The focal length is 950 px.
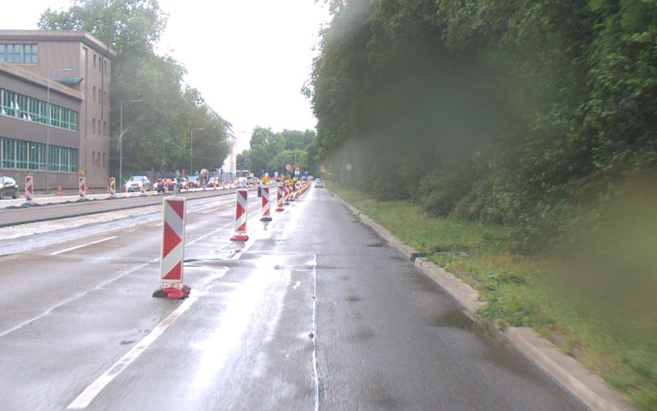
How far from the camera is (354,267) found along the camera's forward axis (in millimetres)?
17124

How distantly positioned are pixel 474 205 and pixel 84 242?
11.0m

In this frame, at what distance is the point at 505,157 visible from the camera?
685 inches

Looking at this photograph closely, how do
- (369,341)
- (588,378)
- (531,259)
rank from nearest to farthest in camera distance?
(588,378) < (369,341) < (531,259)

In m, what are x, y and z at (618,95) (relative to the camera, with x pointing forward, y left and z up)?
(13.77, -4.24, 1.53)

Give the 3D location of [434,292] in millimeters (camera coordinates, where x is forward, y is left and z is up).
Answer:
(13467, -1510, -1170)

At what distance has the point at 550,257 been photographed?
51.6ft

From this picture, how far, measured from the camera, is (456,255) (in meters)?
17.1

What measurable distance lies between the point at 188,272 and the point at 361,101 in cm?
5105

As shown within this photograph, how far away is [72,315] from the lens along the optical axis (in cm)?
1084

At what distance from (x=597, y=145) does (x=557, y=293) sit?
441cm

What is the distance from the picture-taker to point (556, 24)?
607 inches

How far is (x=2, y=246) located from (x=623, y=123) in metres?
12.9

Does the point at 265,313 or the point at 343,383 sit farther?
the point at 265,313

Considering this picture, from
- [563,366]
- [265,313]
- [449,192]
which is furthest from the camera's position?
[449,192]

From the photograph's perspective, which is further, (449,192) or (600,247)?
(449,192)

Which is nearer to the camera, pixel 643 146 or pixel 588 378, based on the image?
pixel 588 378

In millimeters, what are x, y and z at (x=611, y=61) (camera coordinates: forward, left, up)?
(13614, -4097, 1983)

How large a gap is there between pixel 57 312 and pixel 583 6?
9974 millimetres

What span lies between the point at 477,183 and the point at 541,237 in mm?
11468

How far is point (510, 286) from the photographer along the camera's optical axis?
12.1 m

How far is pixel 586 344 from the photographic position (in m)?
7.51

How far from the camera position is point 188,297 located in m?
12.5
